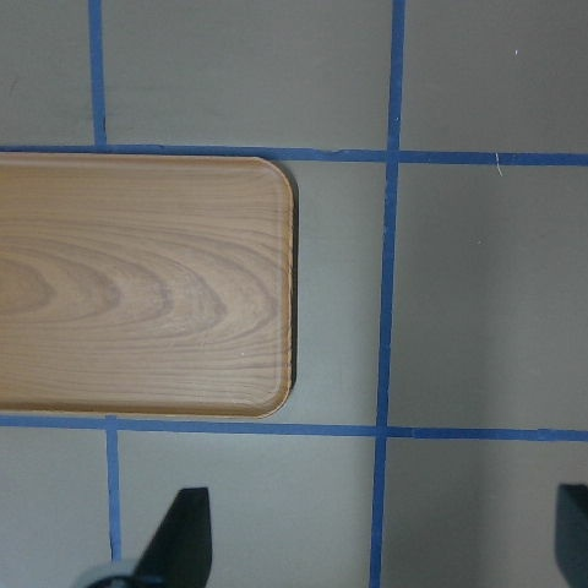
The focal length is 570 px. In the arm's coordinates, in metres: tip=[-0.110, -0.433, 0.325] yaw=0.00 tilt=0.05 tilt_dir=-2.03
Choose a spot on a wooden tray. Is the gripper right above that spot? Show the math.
Wooden tray: at (118, 282)
Going straight down, the gripper lands at: (358, 305)
Error right in the picture ≈ -0.206 m
Error up in the picture ≈ 0.023 m
Picture right, in the arm's axes = (cos(yaw), sin(yaw)) = (cos(0.00), sin(0.00)) = (1.000, 0.000)
Picture up, in the arm's axes = (-sin(yaw), cos(yaw)) = (0.000, 1.000)
Move = error right · picture right + error up · picture up = -0.206 · (1.000, 0.000) + 0.023 · (0.000, 1.000) = (-0.206, 0.023) m
Target = tip + move = (-0.110, -0.433) + (-0.206, 0.023) = (-0.316, -0.410) m
Length of the move = √((-0.206)² + 0.023²) = 0.207 m
Lined up (within 0.02 m)? 0.207 ≥ 0.02, so no
